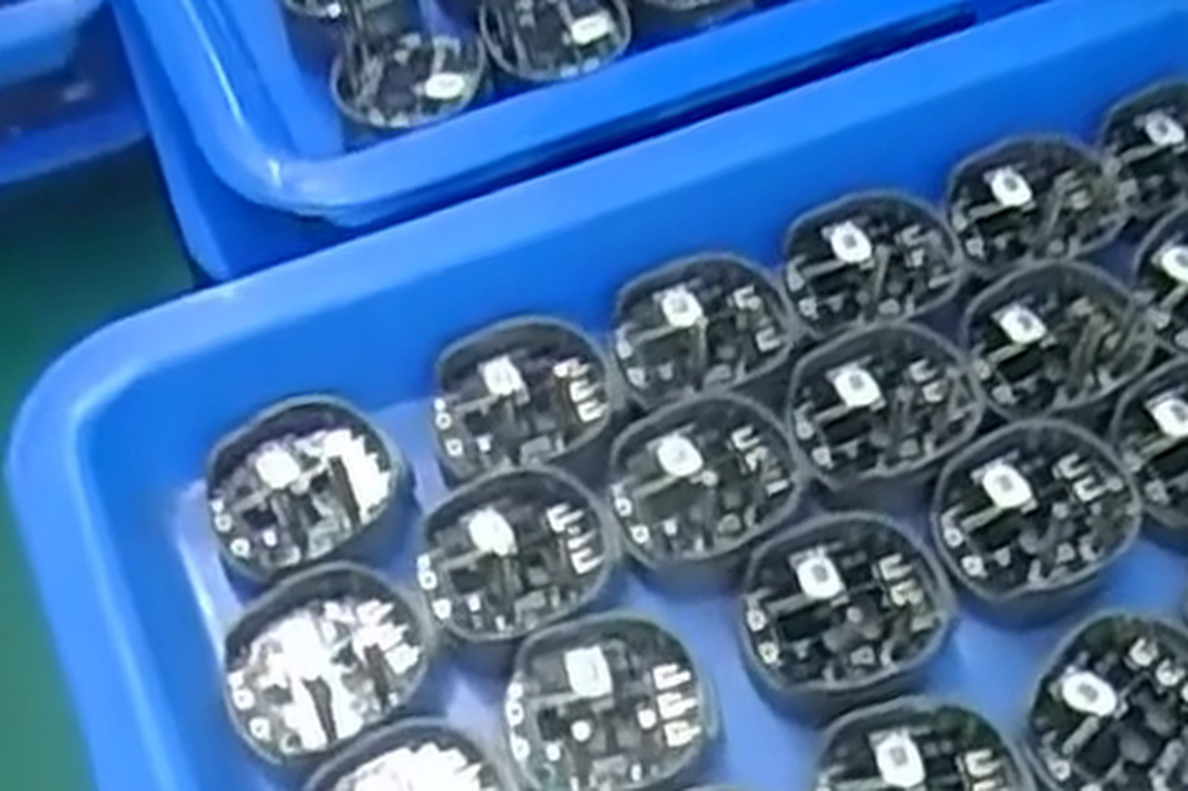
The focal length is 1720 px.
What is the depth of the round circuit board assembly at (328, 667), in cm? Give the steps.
Edges: (231, 717), (414, 606)
True size ≈ 2.8 cm
Apparent size = √((414 - 231)² + (717 - 606)²) = 214 px
Distance from the camera = focal length · true size / apparent size = 1720 · 2.8 / 214 = 22.5 cm
